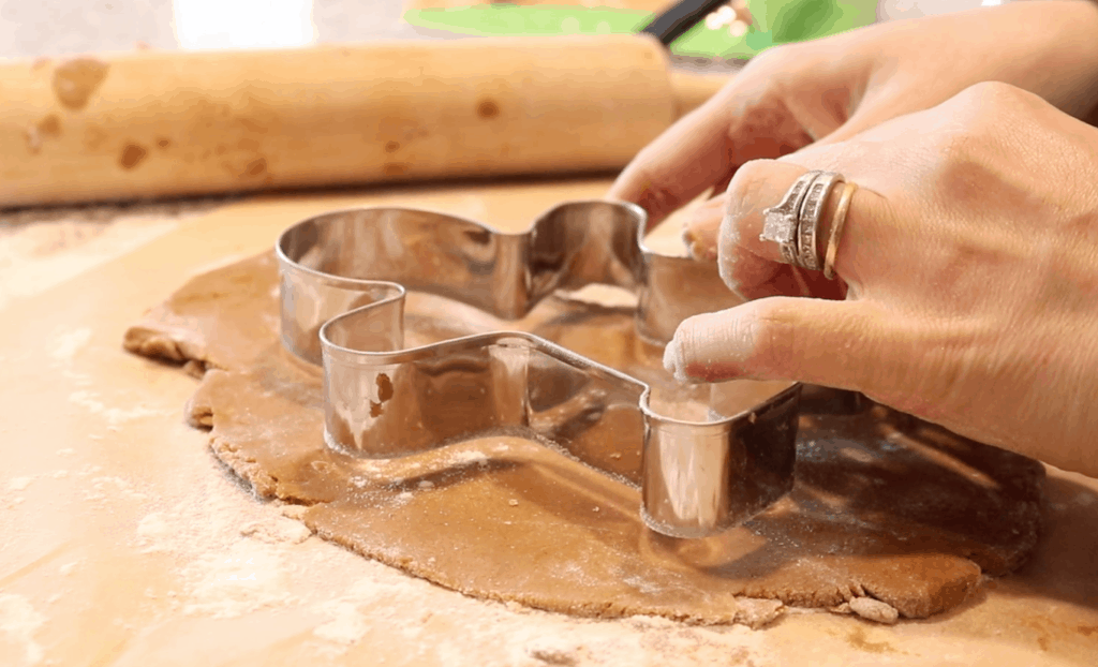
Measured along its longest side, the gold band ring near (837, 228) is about 1.7 cm.
